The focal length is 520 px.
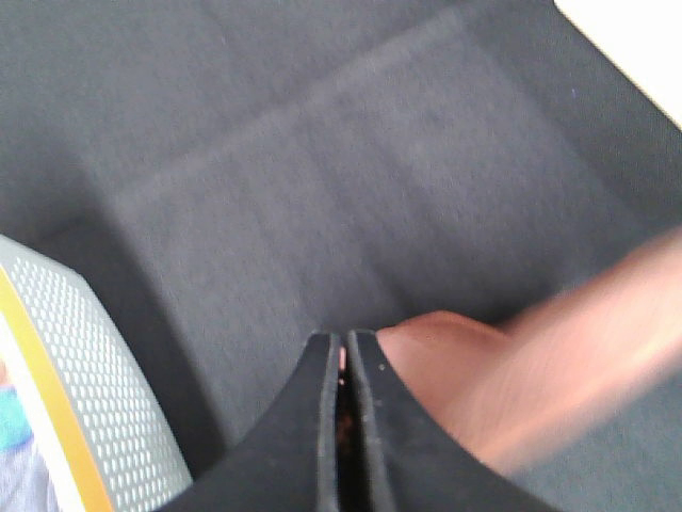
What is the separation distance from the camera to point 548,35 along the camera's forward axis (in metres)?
0.546

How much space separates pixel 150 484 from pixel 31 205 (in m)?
0.325

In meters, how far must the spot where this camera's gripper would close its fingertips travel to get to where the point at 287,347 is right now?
0.359

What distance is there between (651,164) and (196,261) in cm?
43.5

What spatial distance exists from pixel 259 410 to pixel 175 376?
8.3cm

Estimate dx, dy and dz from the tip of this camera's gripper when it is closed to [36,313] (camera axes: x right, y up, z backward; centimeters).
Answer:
(-19.3, -2.0, -21.8)

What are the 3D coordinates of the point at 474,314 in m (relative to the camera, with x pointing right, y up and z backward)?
(0.119, -0.071, -0.461)

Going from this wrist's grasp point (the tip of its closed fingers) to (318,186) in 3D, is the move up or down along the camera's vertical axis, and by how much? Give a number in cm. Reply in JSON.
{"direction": "up", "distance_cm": 7.7}

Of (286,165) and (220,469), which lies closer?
(220,469)

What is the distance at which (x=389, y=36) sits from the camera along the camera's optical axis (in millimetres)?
561

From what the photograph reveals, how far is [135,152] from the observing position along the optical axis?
54.4 cm

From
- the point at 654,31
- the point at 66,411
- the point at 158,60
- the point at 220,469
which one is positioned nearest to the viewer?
the point at 220,469

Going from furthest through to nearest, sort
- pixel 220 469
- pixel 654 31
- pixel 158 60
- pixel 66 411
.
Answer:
1. pixel 158 60
2. pixel 654 31
3. pixel 66 411
4. pixel 220 469

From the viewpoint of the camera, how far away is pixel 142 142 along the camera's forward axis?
54.7 cm

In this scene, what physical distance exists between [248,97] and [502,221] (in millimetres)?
286

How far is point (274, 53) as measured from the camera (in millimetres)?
567

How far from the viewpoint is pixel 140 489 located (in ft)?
1.096

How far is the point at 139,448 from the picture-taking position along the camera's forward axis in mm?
364

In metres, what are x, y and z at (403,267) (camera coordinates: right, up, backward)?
(0.059, -0.032, -0.483)

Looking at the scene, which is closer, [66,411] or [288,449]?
[288,449]

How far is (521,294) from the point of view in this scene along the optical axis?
1.524 feet

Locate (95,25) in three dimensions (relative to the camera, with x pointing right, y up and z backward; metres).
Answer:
(-0.275, 0.234, -0.599)

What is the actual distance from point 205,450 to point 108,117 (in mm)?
350

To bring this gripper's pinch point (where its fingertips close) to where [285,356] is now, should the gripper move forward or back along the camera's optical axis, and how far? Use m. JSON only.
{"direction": "forward", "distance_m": 0.346}

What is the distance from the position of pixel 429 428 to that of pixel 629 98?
21.08 inches

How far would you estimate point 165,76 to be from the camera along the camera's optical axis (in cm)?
57.0

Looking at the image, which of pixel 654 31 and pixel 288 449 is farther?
pixel 654 31
